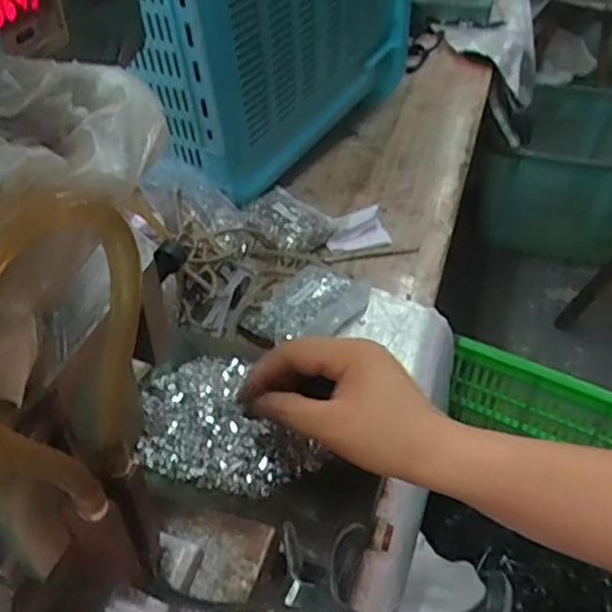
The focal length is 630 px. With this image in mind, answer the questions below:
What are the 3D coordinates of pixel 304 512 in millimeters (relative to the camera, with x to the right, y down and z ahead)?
(-1, 141, 429)

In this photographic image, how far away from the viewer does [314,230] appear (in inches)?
35.10

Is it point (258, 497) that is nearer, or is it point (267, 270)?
point (258, 497)

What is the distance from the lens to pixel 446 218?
3.867 ft

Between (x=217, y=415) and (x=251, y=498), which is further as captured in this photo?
(x=217, y=415)

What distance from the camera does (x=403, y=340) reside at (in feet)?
2.331

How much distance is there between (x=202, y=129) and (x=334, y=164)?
1.727 ft

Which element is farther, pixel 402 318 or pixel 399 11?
pixel 399 11

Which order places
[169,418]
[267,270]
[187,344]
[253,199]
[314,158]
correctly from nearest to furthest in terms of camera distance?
[169,418] → [187,344] → [267,270] → [253,199] → [314,158]

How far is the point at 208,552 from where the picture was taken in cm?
26.3

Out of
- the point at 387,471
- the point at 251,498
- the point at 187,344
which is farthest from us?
the point at 187,344

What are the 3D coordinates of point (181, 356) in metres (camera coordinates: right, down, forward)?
(-0.106, 0.043, 0.535)

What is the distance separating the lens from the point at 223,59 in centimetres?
72.3

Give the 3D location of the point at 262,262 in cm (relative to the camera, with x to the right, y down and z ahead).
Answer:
(-5.8, -5.8, 83.8)

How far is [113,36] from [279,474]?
296 mm

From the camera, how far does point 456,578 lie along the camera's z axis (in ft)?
2.611

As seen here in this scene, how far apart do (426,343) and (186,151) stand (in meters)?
0.422

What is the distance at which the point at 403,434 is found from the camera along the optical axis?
36.6 centimetres

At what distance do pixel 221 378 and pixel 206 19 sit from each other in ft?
1.318

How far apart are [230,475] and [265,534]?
0.598 feet

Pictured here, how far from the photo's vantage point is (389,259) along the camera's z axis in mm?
899

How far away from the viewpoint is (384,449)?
0.367 meters

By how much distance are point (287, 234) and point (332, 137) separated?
607mm
